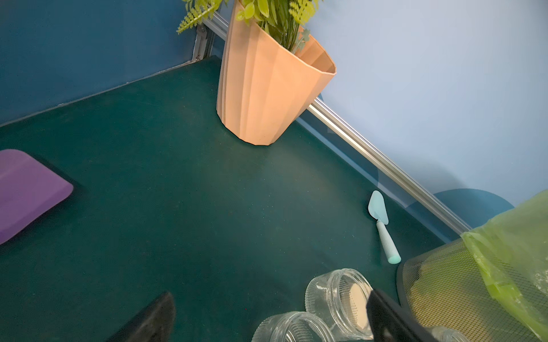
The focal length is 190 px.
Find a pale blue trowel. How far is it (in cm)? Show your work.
Pixel: (377, 209)
Endpoints: (372, 193), (393, 263)
Span in the image = √((393 - 372)² + (263 - 193)²) = 73 px
True span ≈ 17.7 cm
Distance = focal length × true span / span in the image = 190 × 17.7 / 73 = 46.1 cm
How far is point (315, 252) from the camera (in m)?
0.331
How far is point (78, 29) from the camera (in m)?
0.258
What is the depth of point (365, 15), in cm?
38.3
